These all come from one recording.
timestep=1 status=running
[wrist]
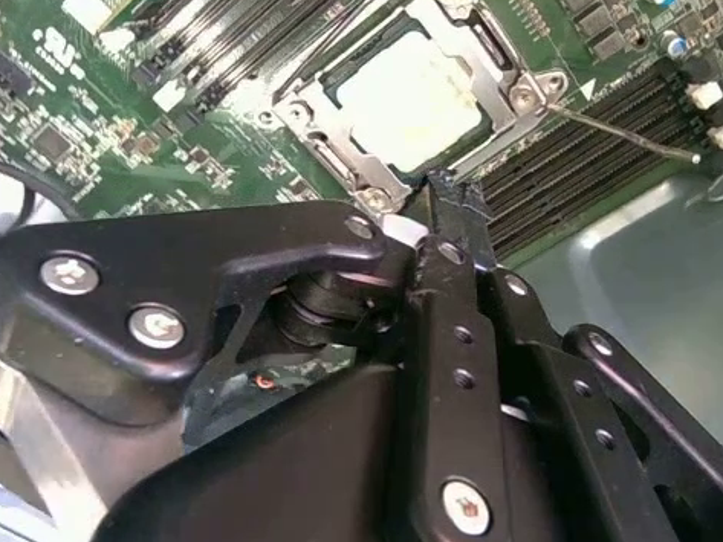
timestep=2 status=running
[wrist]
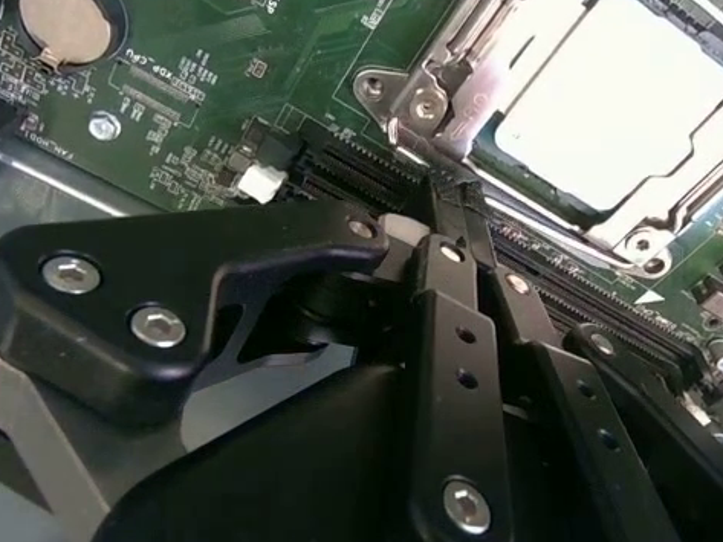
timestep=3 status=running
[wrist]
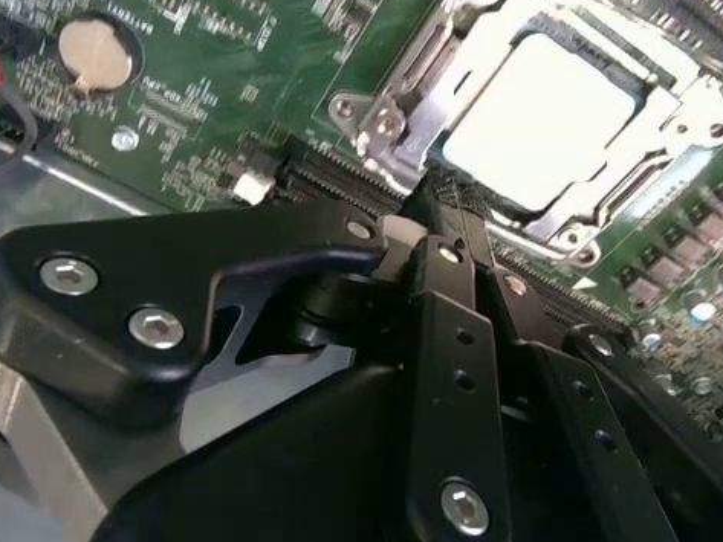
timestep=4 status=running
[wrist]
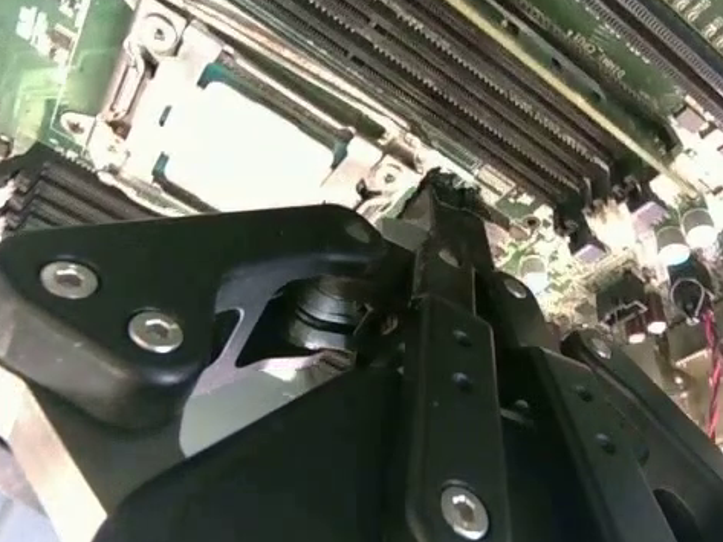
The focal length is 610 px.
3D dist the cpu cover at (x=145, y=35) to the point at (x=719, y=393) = 20 centimeters
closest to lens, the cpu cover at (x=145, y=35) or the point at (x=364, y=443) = The point at (x=364, y=443)
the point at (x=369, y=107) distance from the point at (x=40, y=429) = 11 centimeters
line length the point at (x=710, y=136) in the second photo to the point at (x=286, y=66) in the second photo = 10 centimeters
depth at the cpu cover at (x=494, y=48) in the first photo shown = 21 centimeters
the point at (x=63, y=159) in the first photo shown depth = 25 centimeters
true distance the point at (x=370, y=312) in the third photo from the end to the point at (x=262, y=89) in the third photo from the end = 7 centimeters
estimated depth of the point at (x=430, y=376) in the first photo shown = 8 centimeters
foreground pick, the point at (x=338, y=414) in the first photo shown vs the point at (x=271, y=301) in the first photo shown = The point at (x=338, y=414) in the first photo shown
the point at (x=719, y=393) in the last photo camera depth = 19 centimeters
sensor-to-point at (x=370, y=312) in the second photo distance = 11 centimeters
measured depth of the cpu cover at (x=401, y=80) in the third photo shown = 16 centimeters
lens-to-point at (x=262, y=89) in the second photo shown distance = 15 centimeters
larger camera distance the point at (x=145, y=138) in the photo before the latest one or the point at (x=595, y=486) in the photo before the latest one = The point at (x=145, y=138) in the photo before the latest one
